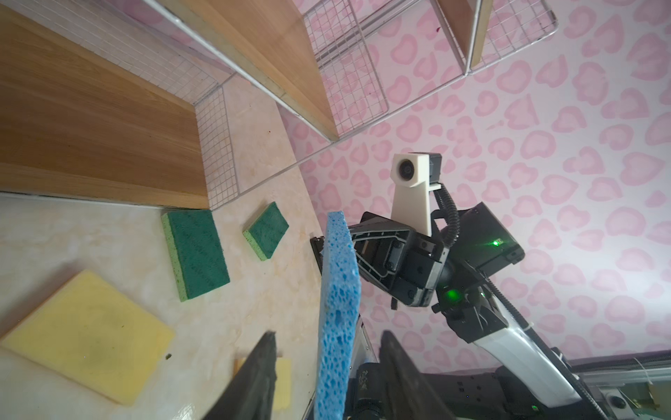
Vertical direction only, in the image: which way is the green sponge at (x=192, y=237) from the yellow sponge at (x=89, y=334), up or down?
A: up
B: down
A
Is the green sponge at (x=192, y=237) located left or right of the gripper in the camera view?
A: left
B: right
A
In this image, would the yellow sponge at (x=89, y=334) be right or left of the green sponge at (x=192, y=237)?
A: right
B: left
B
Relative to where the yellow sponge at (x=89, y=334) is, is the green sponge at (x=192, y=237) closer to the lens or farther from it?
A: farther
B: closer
A
